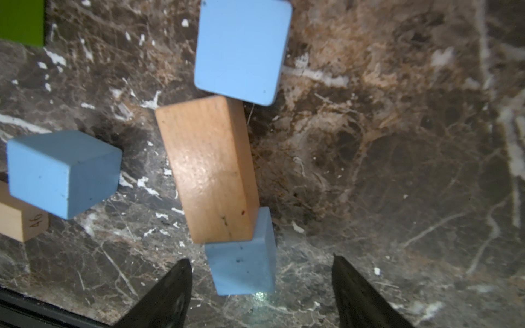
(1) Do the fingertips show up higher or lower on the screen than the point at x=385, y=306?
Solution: The fingertips are higher in the image.
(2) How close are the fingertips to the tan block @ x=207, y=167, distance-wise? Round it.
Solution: Distance is 6 centimeters.
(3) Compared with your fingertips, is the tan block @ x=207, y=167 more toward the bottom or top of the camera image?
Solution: The tan block @ x=207, y=167 is nearer the top of the camera image than the fingertips.
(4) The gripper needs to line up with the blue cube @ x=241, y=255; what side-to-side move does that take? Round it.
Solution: Looks like 1 centimeter to the left.
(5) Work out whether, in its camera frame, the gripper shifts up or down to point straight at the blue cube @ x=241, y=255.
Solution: Should be up.
